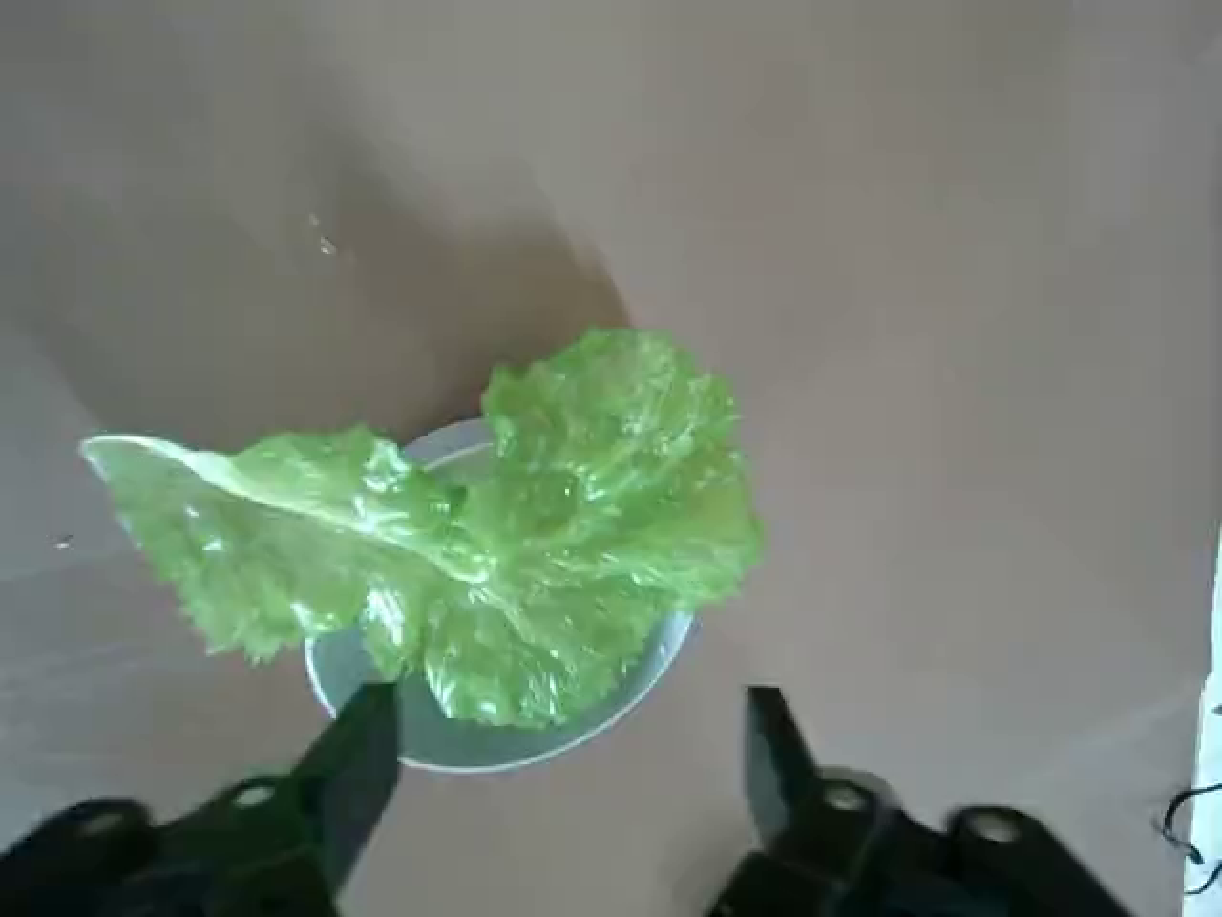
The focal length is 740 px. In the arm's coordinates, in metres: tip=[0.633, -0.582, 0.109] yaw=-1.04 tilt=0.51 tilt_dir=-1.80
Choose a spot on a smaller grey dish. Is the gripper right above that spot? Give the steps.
Smaller grey dish: pixel (434, 744)
Going straight down, the gripper lands at: (553, 662)
Error right in the picture ≈ -0.027 m
Error up in the picture ≈ -0.068 m
Picture right, in the arm's axes = (cos(yaw), sin(yaw)) = (cos(-1.04), sin(-1.04)) = (0.506, -0.862)
Picture up, in the arm's axes = (-sin(yaw), cos(yaw)) = (0.862, 0.506)
Move = error right · picture right + error up · picture up = -0.027 · (0.506, -0.862) + (-0.068) · (0.862, 0.506) = (-0.072, -0.011) m
Target = tip + move = (0.633, -0.582) + (-0.072, -0.011) = (0.561, -0.593) m
Distance to move = √((-0.072)² + (-0.011)²) = 0.073 m
Lined up (within 0.02 m)? 0.073 ≥ 0.02, so no
